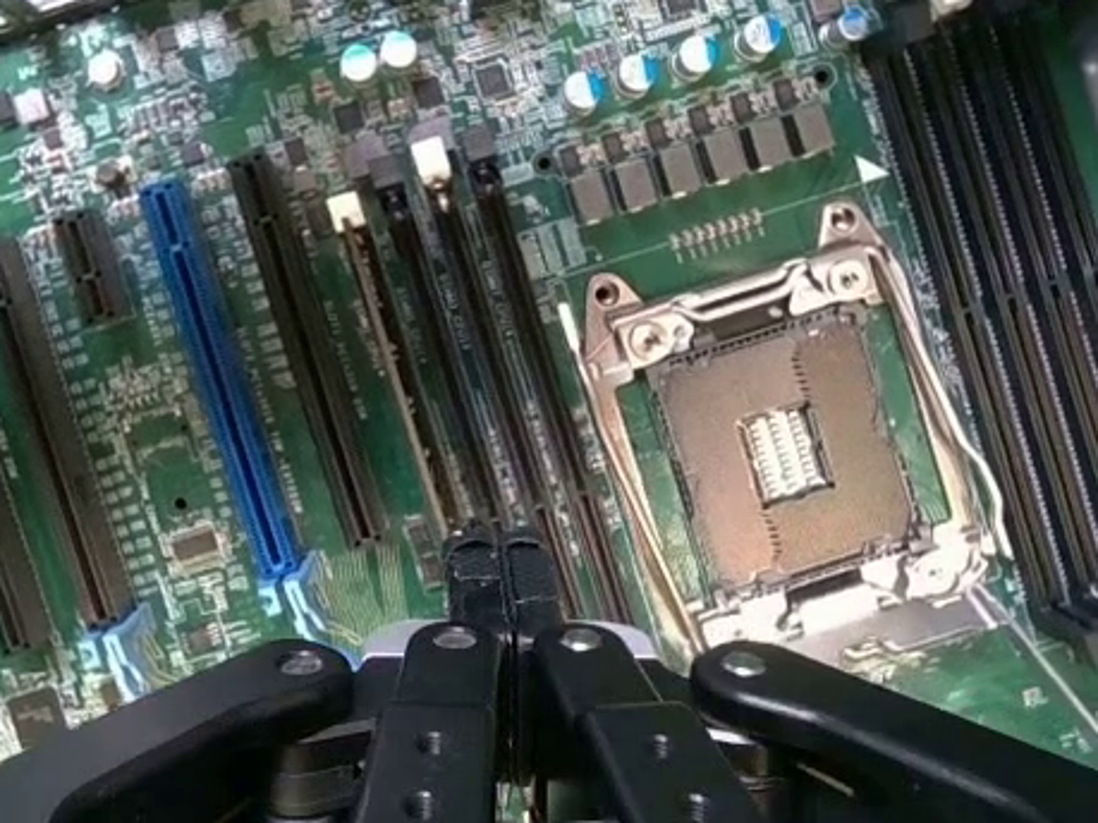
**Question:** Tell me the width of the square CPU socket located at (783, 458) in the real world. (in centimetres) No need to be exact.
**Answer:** 5 centimetres

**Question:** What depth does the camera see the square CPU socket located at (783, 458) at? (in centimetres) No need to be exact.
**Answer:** 21 centimetres

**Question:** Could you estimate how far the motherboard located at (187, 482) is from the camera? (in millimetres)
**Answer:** 216 millimetres

